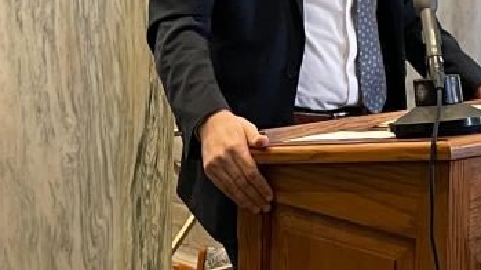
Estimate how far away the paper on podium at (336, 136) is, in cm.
229.9
